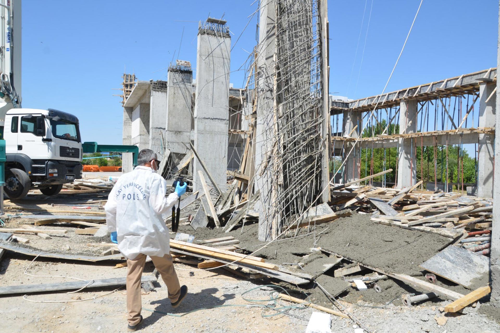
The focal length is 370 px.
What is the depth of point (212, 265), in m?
5.301
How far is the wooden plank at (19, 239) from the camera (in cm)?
654.7
